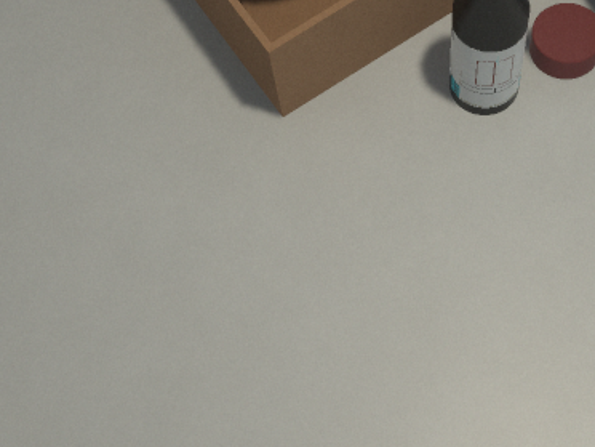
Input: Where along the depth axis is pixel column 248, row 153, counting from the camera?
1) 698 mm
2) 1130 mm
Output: 2) 1130 mm
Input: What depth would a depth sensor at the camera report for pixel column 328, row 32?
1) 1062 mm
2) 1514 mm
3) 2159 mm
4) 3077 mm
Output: 1) 1062 mm
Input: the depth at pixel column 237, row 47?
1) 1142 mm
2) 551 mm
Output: 1) 1142 mm
